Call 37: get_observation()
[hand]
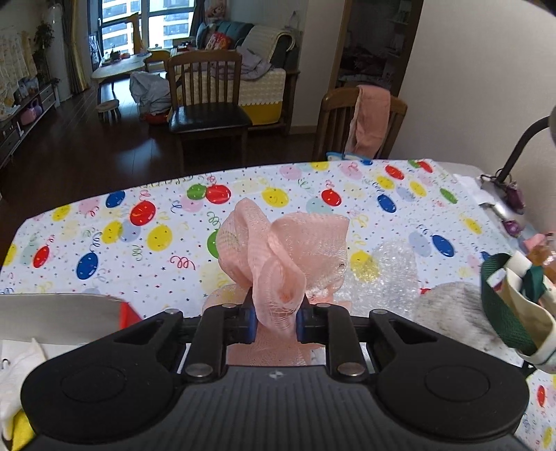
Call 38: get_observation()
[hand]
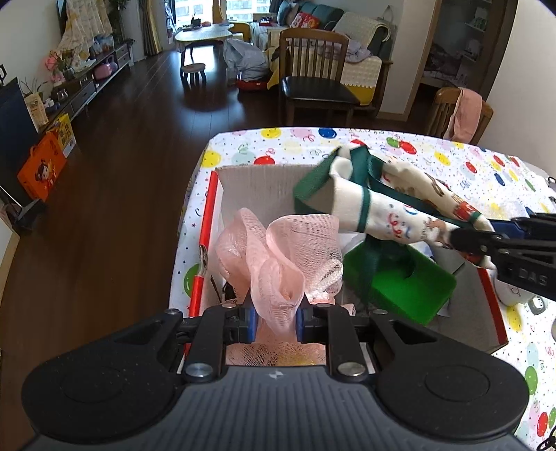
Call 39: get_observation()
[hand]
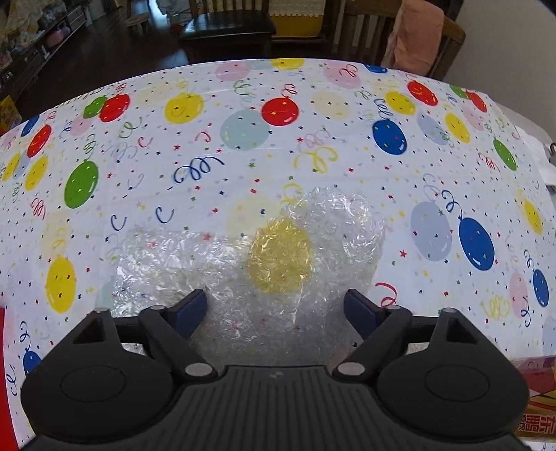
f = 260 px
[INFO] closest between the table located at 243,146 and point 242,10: the table located at 243,146
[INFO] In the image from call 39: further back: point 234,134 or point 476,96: point 476,96
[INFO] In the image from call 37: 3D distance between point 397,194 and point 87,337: 53.7 centimetres
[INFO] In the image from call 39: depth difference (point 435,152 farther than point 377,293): 5.4 centimetres
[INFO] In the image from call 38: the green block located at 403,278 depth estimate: 22.2 centimetres
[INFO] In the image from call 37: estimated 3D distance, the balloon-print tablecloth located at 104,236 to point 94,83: 301.5 centimetres
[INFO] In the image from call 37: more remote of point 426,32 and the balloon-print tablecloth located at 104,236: point 426,32
